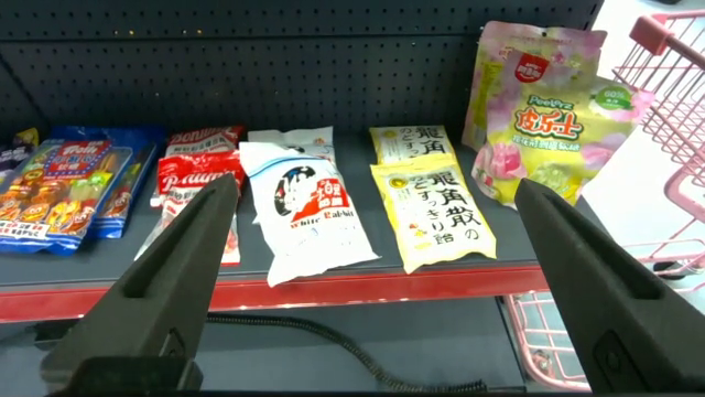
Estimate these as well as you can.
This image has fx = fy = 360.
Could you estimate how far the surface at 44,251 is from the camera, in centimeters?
40.2 cm
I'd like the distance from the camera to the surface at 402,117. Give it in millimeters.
539 mm
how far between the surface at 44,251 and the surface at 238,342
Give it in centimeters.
33.6 cm
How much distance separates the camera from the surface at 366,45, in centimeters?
46.3 cm
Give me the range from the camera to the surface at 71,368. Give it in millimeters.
64 mm
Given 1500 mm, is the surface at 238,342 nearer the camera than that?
Yes
